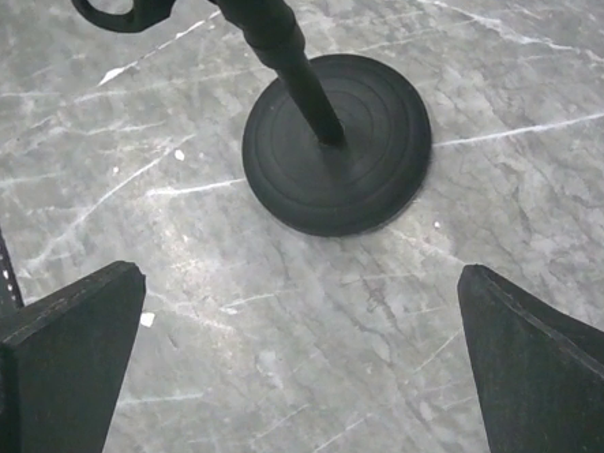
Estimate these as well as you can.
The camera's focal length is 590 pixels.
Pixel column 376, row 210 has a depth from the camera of 33.6 cm.
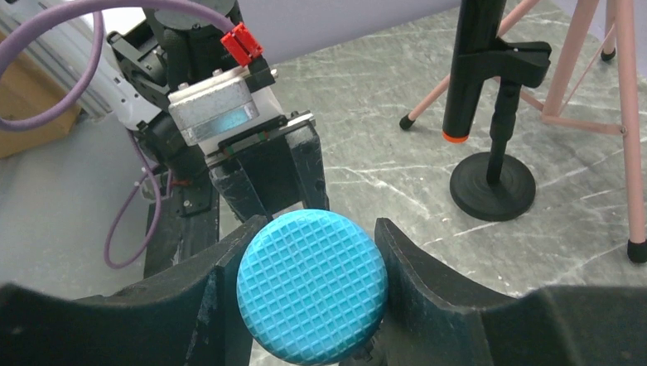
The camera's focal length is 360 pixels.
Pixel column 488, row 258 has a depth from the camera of 44.1 cm.
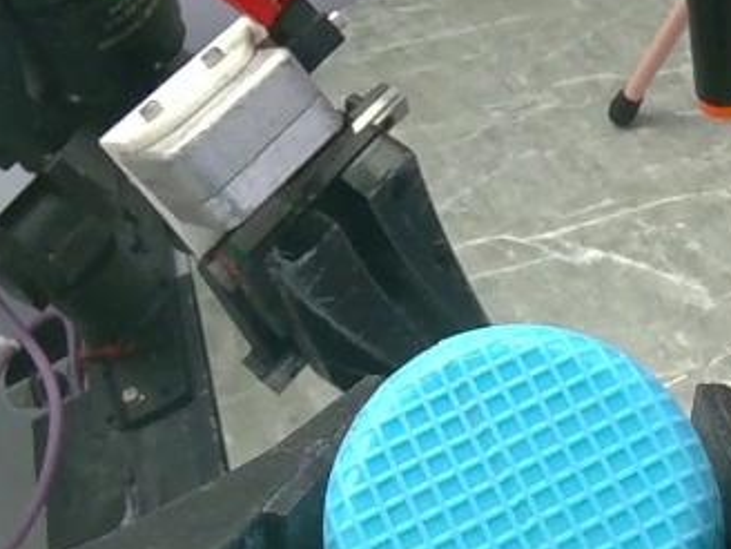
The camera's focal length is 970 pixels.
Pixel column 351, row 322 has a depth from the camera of 29.7 cm.
